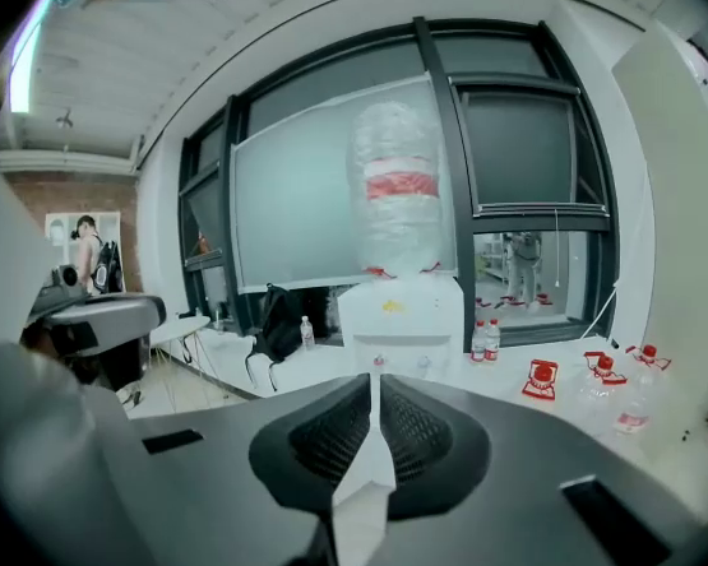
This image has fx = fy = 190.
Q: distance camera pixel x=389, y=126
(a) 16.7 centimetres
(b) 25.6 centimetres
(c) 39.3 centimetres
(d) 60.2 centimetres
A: c
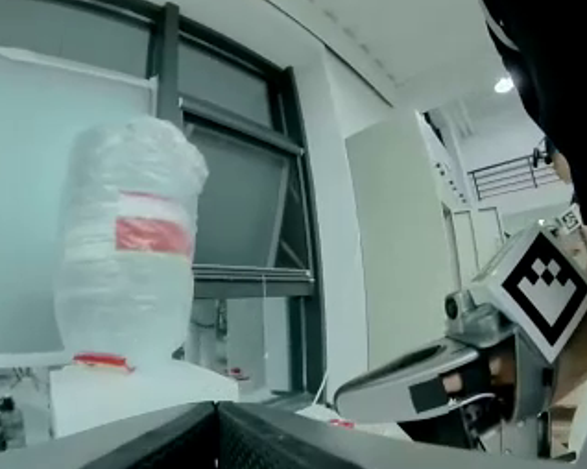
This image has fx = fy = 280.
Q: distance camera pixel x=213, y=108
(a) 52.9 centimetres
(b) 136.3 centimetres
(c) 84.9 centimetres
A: b
